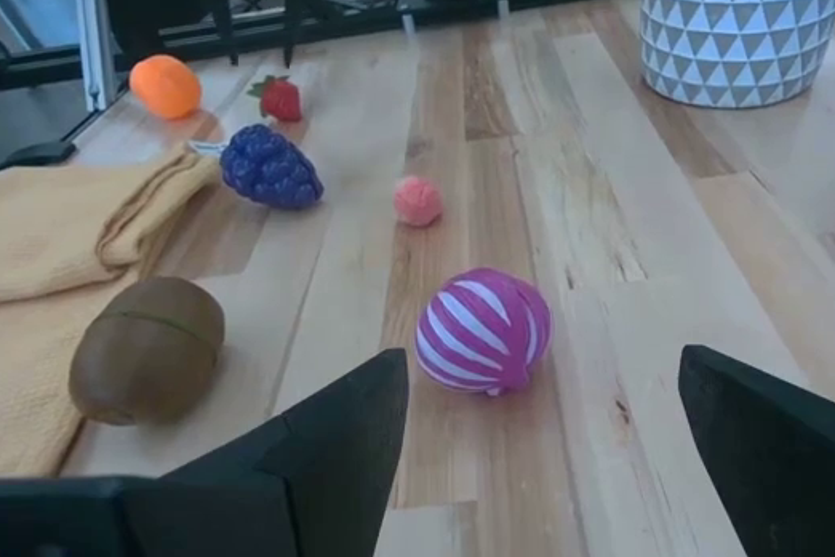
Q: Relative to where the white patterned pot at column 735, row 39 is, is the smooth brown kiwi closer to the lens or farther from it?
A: closer
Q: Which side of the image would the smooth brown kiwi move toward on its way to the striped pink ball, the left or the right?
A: right
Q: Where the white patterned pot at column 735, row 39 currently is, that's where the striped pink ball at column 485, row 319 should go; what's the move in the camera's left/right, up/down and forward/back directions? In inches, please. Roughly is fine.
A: 6 right, 7 up and 6 forward
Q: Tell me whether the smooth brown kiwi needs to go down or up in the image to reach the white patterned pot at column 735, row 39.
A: up
